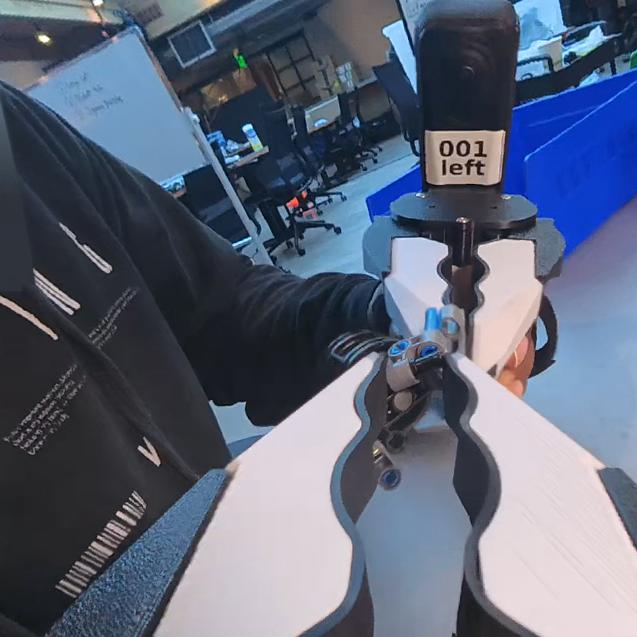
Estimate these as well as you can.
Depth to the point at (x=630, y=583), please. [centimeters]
6.2 cm

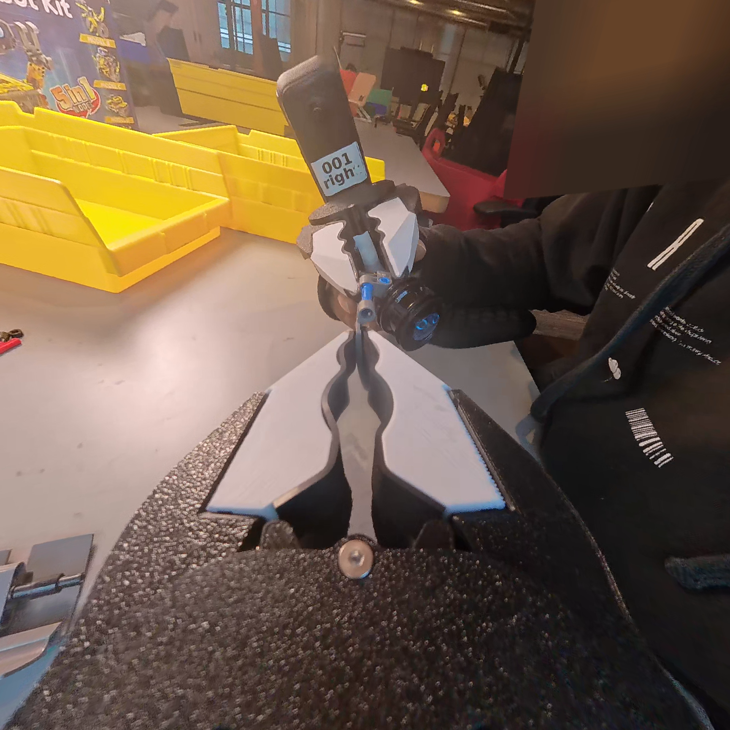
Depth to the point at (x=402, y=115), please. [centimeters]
389.2 cm

